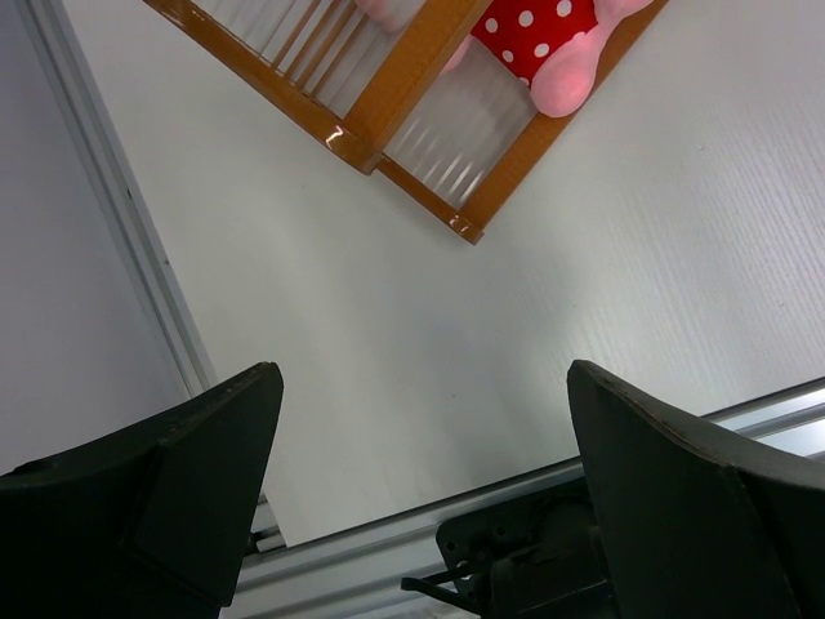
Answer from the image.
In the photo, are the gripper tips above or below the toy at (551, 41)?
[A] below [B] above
[A]

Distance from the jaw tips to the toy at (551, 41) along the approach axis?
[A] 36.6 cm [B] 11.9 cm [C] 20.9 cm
[C]

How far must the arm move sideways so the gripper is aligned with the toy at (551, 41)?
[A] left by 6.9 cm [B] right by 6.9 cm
[B]

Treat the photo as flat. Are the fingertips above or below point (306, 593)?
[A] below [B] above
[B]

